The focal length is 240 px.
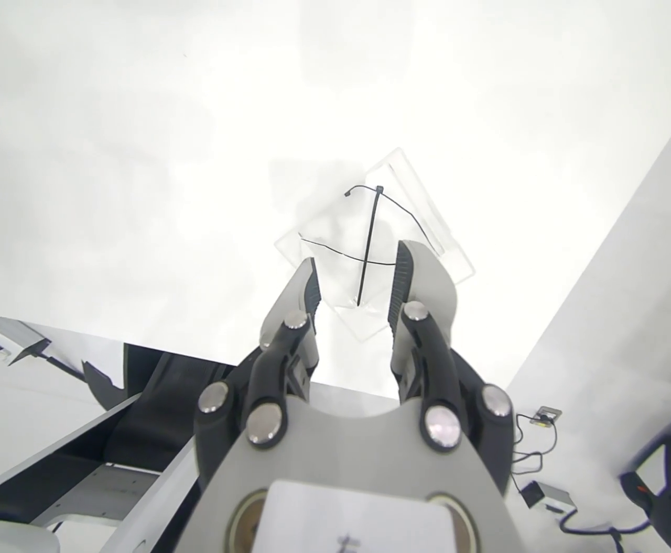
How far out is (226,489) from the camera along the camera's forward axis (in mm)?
48

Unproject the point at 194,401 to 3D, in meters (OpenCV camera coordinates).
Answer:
(-0.407, 0.360, 0.589)

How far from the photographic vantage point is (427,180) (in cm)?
17.3

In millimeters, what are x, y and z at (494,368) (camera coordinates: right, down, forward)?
(138, 109, 232)

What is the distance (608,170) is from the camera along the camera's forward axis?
17.5 centimetres

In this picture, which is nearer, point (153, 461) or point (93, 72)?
point (93, 72)

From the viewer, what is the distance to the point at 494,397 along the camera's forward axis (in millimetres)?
68

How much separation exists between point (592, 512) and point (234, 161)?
2697 millimetres

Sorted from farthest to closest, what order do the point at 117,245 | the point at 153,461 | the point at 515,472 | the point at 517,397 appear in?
the point at 515,472
the point at 517,397
the point at 153,461
the point at 117,245

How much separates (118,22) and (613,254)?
140.8 cm

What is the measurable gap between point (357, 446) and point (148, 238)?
0.214 m

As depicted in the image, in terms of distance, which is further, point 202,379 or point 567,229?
point 202,379

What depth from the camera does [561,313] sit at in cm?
100.6

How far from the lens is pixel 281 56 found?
0.482 feet

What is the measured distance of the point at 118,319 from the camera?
0.668 ft

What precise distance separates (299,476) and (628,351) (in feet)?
5.514

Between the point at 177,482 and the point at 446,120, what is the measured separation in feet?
2.268

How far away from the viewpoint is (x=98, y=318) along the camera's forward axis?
20.2 cm

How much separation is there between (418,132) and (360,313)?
0.149m

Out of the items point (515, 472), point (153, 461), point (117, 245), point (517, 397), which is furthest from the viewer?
point (515, 472)

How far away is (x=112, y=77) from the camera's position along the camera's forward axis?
0.148 meters

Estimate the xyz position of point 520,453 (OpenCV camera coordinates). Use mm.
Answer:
(906, 1072, 1283)

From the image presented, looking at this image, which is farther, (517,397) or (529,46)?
(517,397)
